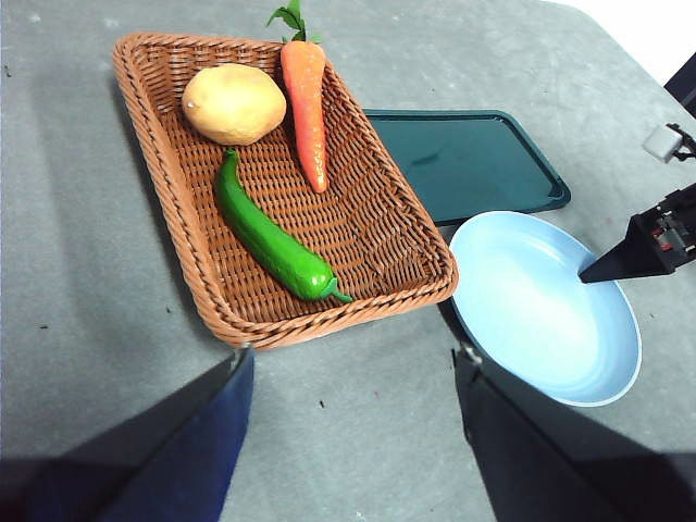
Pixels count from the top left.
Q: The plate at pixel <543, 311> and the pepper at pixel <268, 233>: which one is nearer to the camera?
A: Going with the pepper.
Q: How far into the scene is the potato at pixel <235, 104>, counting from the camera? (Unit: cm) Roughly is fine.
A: Looks like 39 cm.
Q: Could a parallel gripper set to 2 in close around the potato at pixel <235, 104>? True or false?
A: false
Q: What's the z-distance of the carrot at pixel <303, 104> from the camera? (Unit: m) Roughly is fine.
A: Looks like 0.43 m.
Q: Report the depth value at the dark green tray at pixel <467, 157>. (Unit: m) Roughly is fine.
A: 0.56 m or so.
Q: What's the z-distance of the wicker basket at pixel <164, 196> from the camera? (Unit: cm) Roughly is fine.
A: The depth is 31 cm.
